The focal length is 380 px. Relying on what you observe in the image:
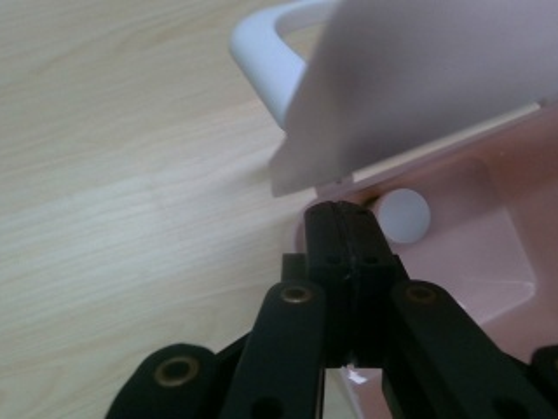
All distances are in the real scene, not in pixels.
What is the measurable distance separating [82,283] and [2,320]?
6.2cm

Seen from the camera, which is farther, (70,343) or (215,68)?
(215,68)

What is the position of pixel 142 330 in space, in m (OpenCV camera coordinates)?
(-0.108, 0.096, 0.303)

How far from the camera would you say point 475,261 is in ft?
1.084

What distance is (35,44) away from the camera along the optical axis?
31.7 cm

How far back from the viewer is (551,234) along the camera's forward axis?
298mm

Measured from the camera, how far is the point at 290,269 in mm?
90

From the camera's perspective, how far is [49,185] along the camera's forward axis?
12.09 inches

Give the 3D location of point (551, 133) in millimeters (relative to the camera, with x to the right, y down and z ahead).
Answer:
(196, -55, 260)

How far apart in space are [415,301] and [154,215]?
10.77 inches

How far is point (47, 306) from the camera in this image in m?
0.298

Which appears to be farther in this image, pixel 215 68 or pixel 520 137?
pixel 215 68

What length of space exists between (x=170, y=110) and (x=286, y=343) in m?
0.296

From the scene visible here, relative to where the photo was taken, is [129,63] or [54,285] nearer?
[54,285]

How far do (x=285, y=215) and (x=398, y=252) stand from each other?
104 millimetres

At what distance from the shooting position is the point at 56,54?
31.8 cm

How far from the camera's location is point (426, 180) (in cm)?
33.2

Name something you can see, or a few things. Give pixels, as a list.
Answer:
- white carry handle (265, 53)
- lid (452, 79)
